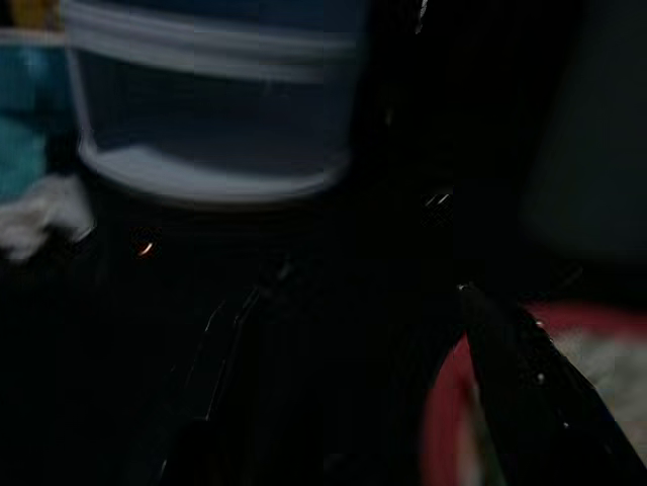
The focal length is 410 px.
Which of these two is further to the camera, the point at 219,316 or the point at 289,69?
the point at 289,69

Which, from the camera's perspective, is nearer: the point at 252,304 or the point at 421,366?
the point at 252,304

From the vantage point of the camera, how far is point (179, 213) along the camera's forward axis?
320 millimetres

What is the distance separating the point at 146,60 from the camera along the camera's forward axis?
269 millimetres

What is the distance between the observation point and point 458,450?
16.2 cm

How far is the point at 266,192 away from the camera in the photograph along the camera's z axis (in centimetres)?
32.6

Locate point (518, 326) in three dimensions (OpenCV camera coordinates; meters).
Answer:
(0.039, 0.018, 0.084)

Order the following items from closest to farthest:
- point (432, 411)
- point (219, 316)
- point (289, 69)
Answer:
point (219, 316) < point (432, 411) < point (289, 69)

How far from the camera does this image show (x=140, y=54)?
0.879 feet

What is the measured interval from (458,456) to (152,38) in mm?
283

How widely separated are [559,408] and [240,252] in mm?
239

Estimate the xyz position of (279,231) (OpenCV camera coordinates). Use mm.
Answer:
(-37, -7, 321)

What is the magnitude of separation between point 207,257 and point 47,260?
0.091m

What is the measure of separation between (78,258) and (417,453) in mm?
216

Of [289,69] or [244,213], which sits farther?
[244,213]

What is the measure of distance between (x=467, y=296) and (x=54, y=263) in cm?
23.7

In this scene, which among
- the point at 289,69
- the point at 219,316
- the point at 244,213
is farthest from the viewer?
the point at 244,213

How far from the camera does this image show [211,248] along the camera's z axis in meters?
0.285

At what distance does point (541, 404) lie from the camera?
7.0 centimetres

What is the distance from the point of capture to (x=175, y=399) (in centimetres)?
6.6

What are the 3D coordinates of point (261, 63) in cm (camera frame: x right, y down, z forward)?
(-4.3, -11.4, 26.8)

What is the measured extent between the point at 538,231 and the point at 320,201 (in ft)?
0.636

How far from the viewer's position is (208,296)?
0.239 meters
